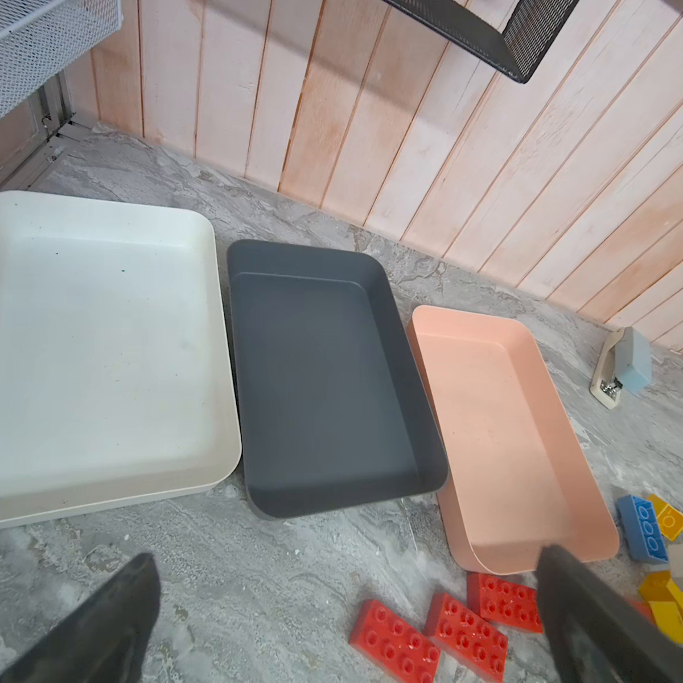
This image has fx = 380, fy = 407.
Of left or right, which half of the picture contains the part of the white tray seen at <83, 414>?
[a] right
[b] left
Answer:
b
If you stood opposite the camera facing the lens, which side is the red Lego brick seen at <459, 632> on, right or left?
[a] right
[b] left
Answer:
b
